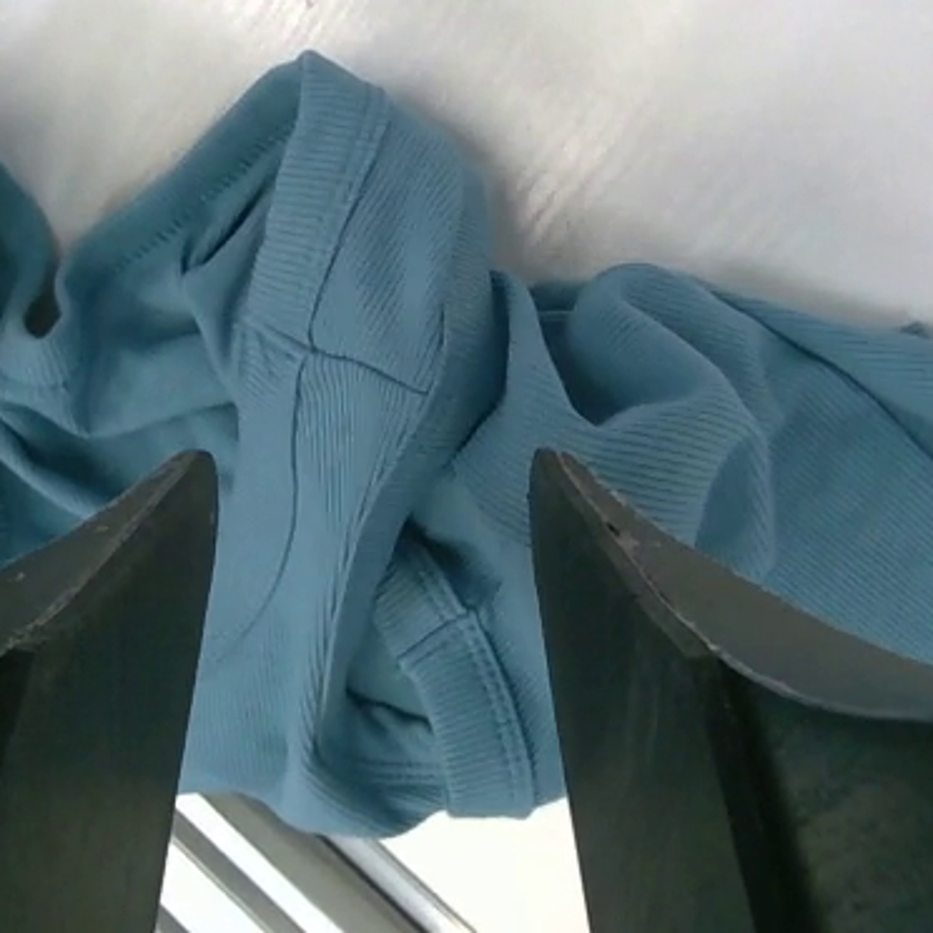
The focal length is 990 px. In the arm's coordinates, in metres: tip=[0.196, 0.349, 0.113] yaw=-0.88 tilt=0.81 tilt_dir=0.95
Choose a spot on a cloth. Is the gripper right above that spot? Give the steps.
Cloth: at (299, 312)
Going straight down, the gripper lands at: (448, 411)
Error right in the picture ≈ -0.032 m
Error up in the picture ≈ 0.020 m
Picture right, in the arm's axes = (cos(yaw), sin(yaw)) = (cos(-0.88), sin(-0.88)) = (0.637, -0.771)
Picture up, in the arm's axes = (-sin(yaw), cos(yaw)) = (0.771, 0.637)
Move = error right × picture right + error up × picture up = -0.032 × (0.637, -0.771) + 0.020 × (0.771, 0.637) = (-0.005, 0.037) m
Goal = tip + move = (0.196, 0.349) + (-0.005, 0.037) = (0.191, 0.386) m
Length of the move = √((-0.005)² + 0.037²) = 0.037 m
Lined up (within 0.02 m)? 0.037 ≥ 0.02, so no
